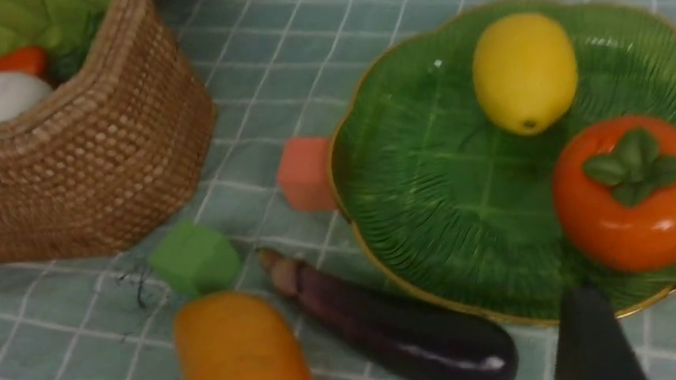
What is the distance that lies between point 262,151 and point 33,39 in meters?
0.196

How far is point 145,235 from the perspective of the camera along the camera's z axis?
49.8 centimetres

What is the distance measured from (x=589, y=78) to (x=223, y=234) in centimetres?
26.6

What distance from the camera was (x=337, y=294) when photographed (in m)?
0.395

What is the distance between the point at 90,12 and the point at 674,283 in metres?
0.416

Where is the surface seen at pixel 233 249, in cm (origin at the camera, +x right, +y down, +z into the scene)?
(-6.5, 3.7, 45.4)

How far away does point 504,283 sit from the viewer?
0.401 m

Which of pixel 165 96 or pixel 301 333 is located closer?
pixel 301 333

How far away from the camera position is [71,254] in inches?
19.71

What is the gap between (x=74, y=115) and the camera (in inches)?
16.26

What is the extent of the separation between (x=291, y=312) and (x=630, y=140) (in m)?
0.217

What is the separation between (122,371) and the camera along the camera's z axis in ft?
1.450

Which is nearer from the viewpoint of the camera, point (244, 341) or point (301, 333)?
point (244, 341)

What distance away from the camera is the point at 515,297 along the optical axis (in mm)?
392

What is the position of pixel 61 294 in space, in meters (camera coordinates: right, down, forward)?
(-0.181, 0.068, 0.489)

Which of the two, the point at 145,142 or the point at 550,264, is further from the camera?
the point at 145,142

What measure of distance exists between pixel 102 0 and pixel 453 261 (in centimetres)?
29.4

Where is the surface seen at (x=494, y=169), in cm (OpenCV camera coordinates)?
(10.1, -1.3, 45.4)

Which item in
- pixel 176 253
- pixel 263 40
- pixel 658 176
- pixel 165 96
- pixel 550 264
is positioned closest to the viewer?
pixel 658 176

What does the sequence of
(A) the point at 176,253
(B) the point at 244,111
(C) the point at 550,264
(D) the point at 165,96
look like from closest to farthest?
(C) the point at 550,264 < (A) the point at 176,253 < (D) the point at 165,96 < (B) the point at 244,111

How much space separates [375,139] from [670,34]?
200 millimetres

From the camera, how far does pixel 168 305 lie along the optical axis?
461 mm

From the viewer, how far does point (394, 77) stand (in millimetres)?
489
